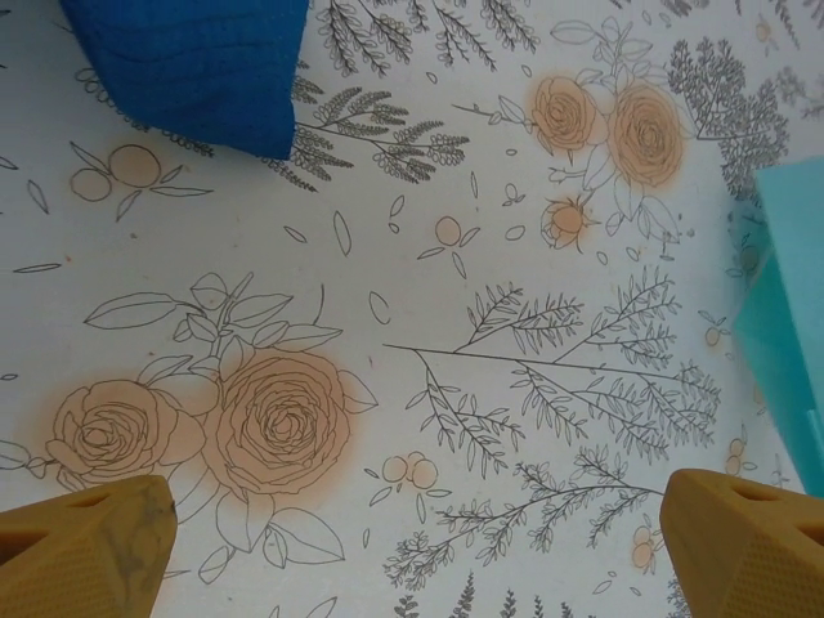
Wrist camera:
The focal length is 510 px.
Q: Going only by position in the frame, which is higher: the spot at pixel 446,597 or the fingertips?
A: The fingertips
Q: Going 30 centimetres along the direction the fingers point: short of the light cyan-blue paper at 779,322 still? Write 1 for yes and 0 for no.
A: 0
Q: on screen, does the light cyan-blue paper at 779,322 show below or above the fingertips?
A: Above
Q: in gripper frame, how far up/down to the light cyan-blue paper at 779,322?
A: 2.3 centimetres down
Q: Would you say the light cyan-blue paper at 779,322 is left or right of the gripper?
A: Right
